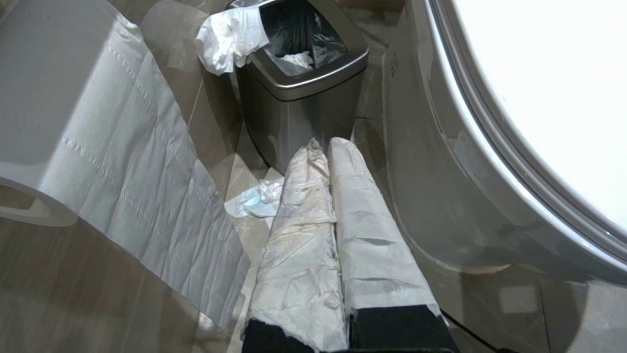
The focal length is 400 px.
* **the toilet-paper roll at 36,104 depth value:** 149 mm.
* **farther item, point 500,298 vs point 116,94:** Point 500,298.
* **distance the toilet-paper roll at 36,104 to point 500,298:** 757 mm.
